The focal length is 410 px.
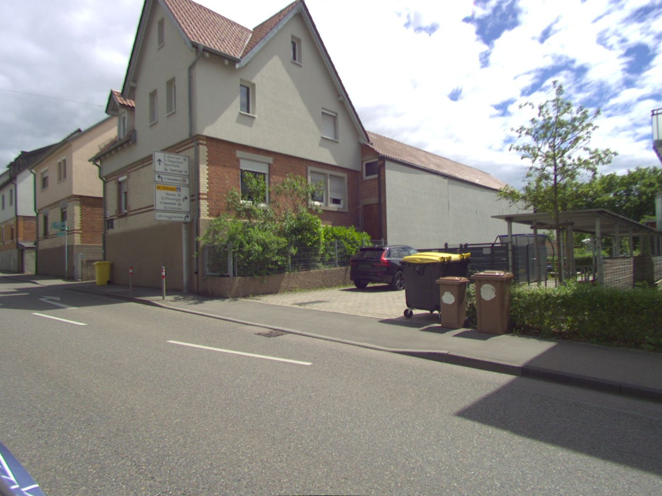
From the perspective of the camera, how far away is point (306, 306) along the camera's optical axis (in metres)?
10.3

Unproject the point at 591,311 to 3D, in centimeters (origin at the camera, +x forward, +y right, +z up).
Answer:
(672, 419, -99)

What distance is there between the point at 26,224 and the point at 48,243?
31.4ft

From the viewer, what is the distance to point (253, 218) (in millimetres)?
14597

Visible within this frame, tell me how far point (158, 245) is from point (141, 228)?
1.80m

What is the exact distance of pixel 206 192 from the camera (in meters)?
14.2

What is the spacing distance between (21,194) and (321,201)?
29453 millimetres

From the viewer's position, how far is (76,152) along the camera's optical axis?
23541 mm

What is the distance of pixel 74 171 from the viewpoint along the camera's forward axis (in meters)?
23.4

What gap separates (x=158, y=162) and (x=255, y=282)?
16.3 feet

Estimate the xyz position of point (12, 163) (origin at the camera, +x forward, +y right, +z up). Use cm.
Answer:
(3782, -2959, 764)

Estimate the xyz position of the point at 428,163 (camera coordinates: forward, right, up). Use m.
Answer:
(23.89, 5.58, 4.74)

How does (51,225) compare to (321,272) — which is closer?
(321,272)

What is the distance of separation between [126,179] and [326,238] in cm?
958

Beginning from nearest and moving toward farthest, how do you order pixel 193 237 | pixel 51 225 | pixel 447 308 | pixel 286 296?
pixel 447 308, pixel 286 296, pixel 193 237, pixel 51 225

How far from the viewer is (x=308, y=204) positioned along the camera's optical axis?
580 inches

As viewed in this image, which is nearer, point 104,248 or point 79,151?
point 104,248

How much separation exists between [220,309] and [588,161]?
9.07 metres

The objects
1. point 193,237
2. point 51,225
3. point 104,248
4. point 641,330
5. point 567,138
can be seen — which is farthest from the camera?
point 51,225

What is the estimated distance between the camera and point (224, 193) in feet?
47.7

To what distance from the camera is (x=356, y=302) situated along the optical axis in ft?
36.5

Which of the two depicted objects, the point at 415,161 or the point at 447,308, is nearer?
the point at 447,308

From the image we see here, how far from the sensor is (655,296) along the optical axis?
19.6 ft
